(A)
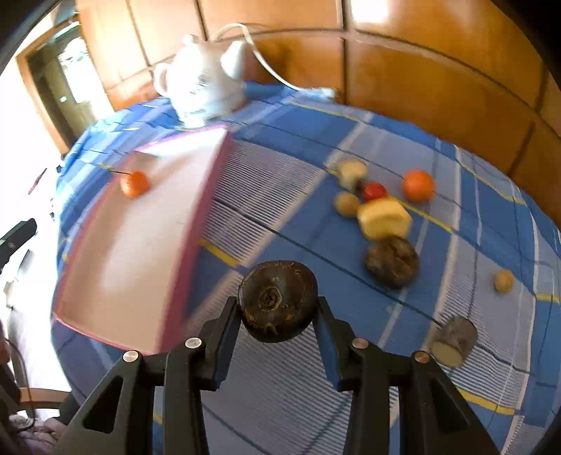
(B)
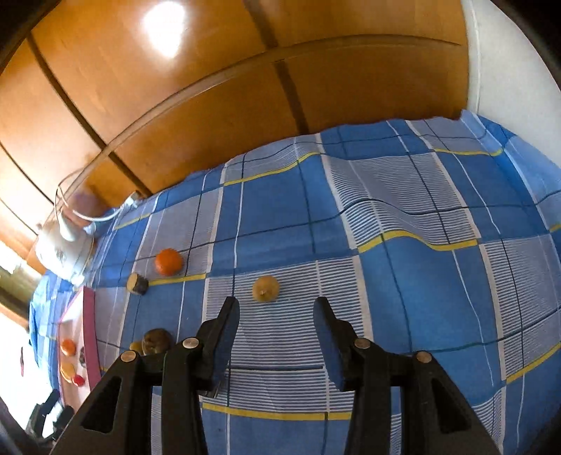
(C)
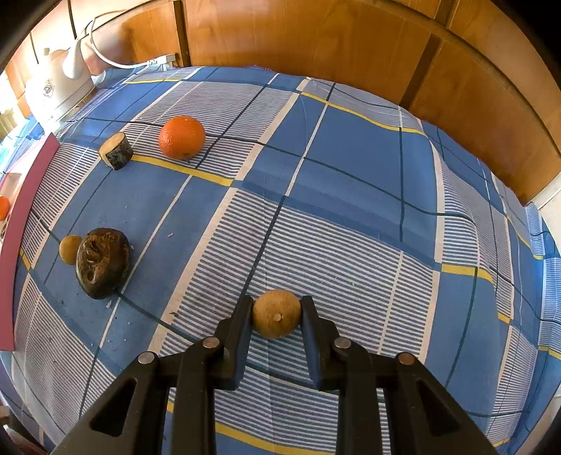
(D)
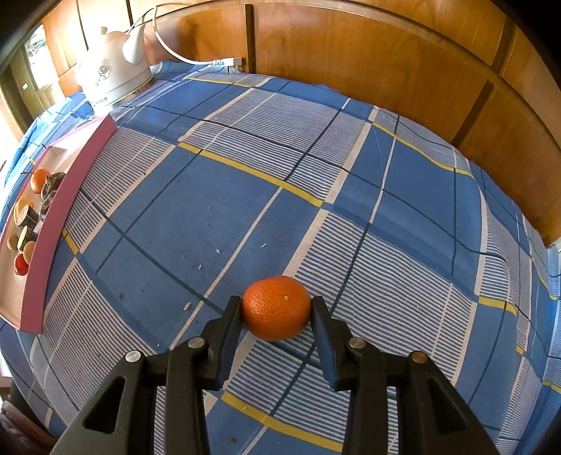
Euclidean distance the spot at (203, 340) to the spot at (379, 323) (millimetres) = 113
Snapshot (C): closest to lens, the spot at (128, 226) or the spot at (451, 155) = spot at (128, 226)
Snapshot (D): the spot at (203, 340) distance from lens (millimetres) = 75
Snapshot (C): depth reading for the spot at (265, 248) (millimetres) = 134
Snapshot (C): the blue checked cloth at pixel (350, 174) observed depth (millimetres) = 163
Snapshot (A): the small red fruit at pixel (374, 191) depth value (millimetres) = 193
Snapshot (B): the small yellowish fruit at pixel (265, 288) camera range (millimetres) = 198
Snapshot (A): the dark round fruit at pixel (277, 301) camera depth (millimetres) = 101
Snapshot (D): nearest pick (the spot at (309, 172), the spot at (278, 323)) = spot at (278, 323)
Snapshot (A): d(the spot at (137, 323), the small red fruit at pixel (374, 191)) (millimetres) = 259
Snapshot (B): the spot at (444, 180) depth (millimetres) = 206
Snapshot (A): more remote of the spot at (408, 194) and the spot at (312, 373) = spot at (408, 194)
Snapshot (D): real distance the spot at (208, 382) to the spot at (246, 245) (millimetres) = 101
